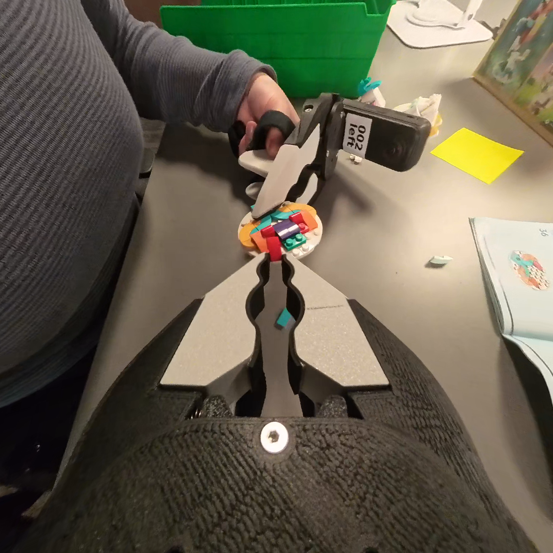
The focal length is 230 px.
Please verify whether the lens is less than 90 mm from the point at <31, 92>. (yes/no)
no
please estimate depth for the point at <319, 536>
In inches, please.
~1.5 in
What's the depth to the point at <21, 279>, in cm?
~13.8 cm
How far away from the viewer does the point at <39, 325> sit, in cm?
~16.1 cm
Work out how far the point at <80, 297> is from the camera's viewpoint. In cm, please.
~18.9 cm
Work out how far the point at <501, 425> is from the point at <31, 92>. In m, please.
~0.376 m
